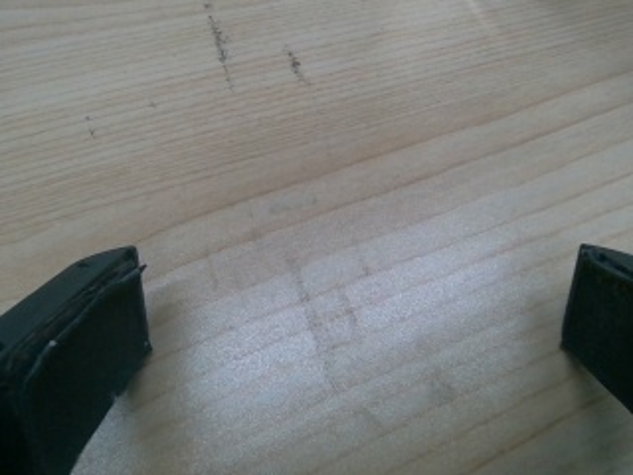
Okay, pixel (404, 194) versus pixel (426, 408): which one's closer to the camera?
pixel (426, 408)
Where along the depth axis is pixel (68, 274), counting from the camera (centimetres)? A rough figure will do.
7 cm
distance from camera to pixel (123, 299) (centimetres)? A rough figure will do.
8 cm
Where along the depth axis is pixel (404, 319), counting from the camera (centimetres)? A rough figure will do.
10 cm
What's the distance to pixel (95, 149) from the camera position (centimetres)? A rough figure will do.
12 cm
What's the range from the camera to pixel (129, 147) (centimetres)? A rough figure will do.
12 cm
